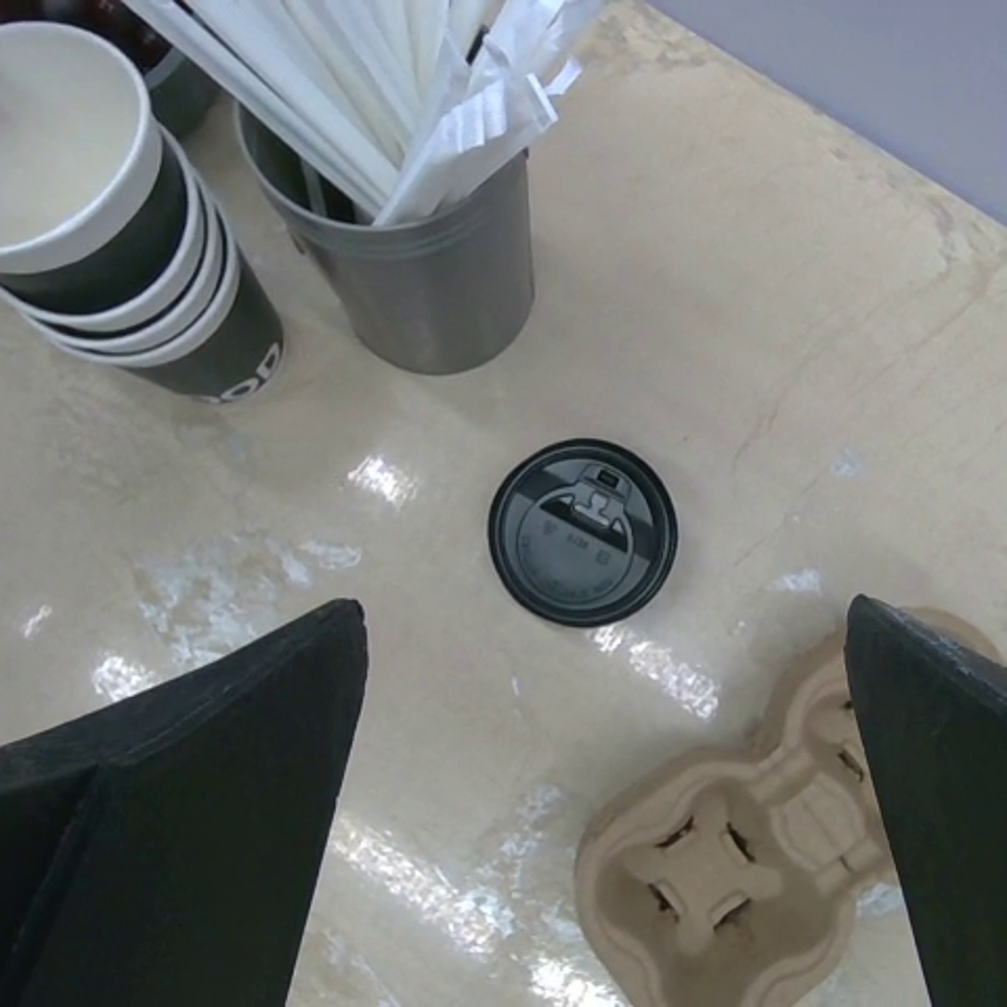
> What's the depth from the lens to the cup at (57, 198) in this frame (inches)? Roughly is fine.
12 in
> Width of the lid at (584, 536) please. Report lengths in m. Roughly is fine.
0.09 m
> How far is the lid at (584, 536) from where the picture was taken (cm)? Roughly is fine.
42 cm
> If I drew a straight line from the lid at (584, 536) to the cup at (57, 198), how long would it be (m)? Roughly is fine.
0.26 m
